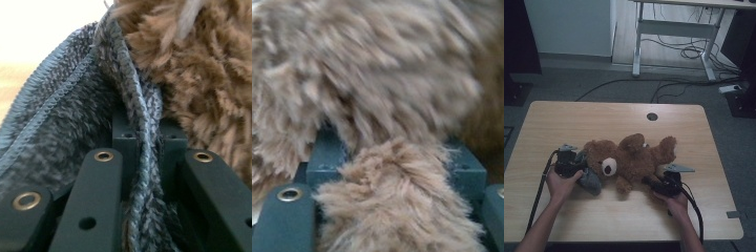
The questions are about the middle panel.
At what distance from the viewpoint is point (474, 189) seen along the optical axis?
0.247 ft

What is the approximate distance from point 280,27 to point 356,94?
0.026 meters

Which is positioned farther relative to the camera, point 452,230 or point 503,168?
point 503,168

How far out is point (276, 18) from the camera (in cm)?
7.4

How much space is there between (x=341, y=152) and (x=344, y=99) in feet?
0.046

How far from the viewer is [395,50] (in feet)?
0.239

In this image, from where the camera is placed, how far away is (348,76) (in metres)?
0.075

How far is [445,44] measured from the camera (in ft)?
0.246

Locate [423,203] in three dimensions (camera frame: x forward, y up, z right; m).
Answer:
(0.067, -0.017, 0.010)

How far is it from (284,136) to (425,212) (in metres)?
0.049

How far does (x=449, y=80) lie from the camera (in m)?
0.079

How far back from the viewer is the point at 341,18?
71 mm

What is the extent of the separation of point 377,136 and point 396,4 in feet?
0.107

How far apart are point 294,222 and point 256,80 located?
0.140 ft

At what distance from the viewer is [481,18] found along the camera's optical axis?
7.6 centimetres

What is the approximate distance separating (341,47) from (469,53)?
0.108ft

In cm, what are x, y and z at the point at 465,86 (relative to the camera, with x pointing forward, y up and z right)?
(8.1, 1.0, 2.3)

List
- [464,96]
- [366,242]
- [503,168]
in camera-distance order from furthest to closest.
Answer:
[503,168] → [464,96] → [366,242]

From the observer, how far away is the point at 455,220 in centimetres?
6.7

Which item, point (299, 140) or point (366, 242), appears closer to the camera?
point (366, 242)

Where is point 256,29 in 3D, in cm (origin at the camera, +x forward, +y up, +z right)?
(7.6, 2.5, -3.1)

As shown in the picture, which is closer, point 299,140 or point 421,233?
point 421,233

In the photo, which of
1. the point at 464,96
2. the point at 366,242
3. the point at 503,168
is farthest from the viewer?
the point at 503,168
